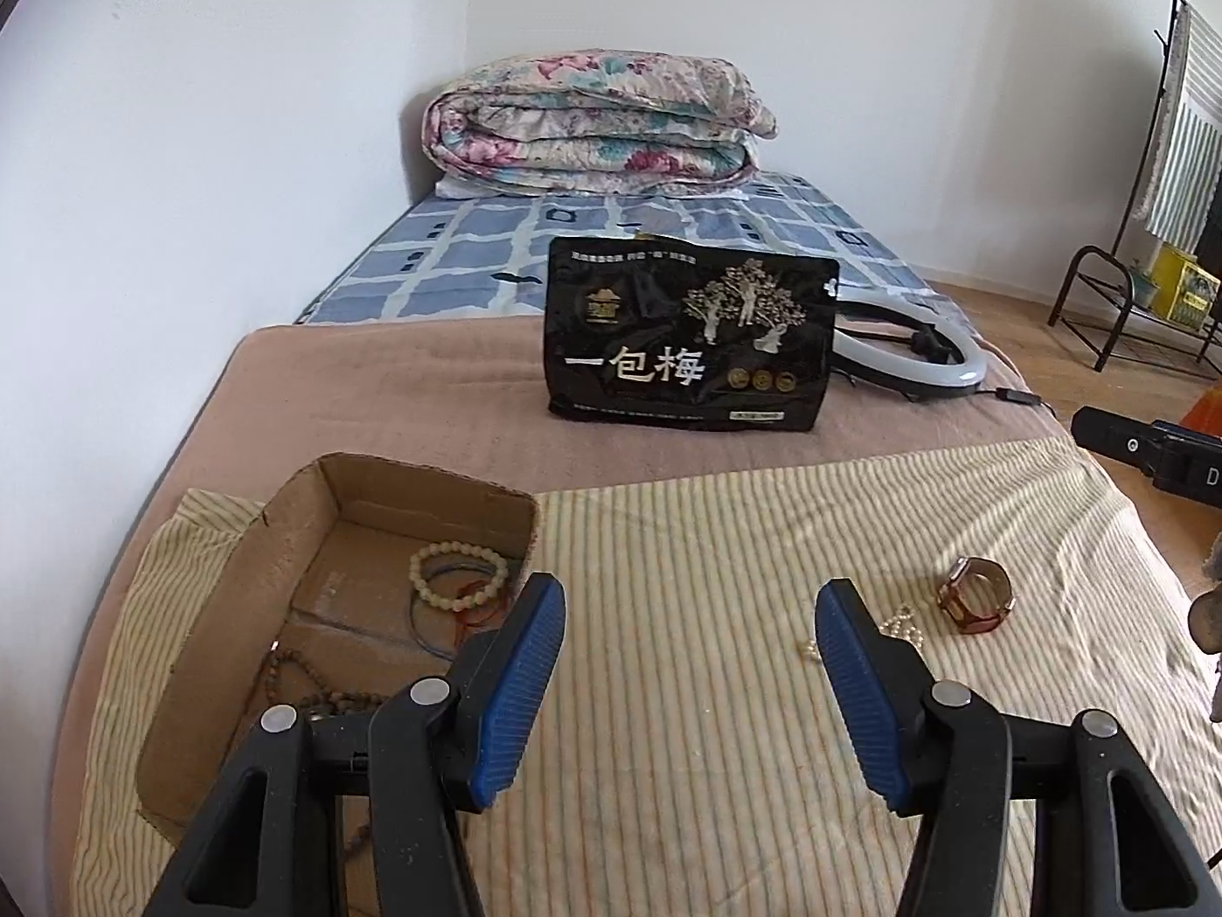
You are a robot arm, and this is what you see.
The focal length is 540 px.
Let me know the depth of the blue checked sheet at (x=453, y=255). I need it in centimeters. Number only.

74.8

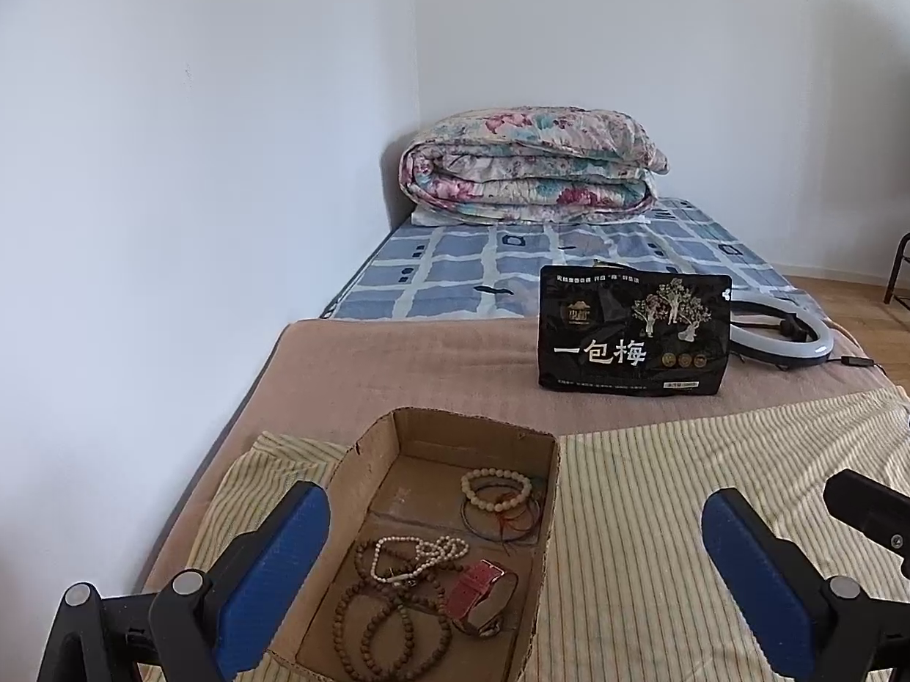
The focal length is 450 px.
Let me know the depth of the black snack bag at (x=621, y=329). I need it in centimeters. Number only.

52.3

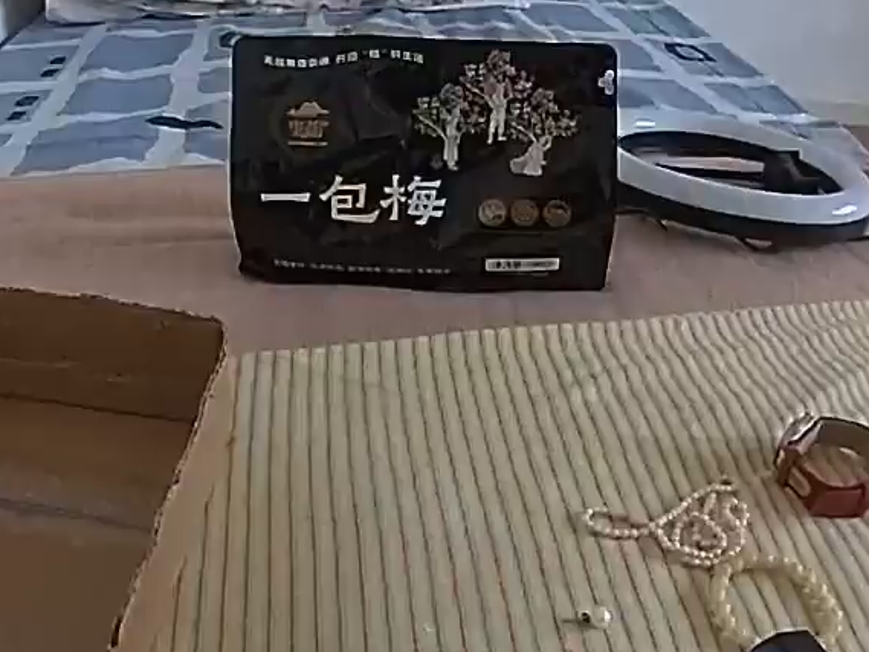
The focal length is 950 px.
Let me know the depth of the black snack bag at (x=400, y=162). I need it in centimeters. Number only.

56.1

